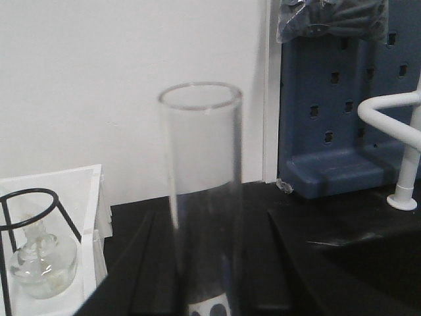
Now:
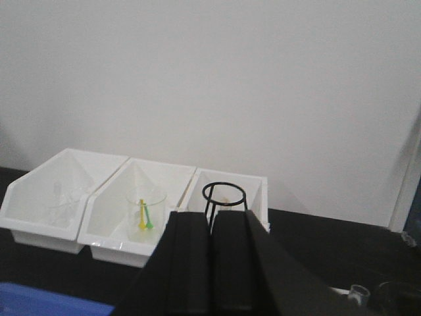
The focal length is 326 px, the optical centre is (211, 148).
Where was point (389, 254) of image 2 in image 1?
[270, 210]
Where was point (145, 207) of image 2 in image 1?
out of view
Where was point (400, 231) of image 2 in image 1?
[275, 179]
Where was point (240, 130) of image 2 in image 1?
[43, 108]
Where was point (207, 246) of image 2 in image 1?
on the gripper
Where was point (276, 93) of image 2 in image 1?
[76, 43]
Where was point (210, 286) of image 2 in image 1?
on the gripper
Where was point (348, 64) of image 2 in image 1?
out of view
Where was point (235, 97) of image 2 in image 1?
[16, 60]
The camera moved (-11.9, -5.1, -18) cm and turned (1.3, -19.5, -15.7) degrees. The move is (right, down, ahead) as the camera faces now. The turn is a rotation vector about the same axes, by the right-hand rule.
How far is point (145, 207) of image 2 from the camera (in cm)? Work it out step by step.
Same point in image 1: out of view, so can't triangulate
Depth ≈ 60.2 cm
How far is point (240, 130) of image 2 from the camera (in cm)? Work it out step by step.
Same point in image 1: (43, 108)
Lens distortion: small
Without the rotation = (43, 108) rotated by (-1.3, 19.5, 15.7) degrees = (180, 94)
Shift in x = 180 − 240 = -60 px
Pixels from centre = 180 − 211 = -31 px
Depth = (focal length × move right − pixels from centre × move ahead) ÷ shift = (326 × (-11.9) − (-31) × (-18)) ÷ (-60) = (-3879.4 − 558) ÷ (-60) = -4437.4 ÷ (-60) = 74.0 cm
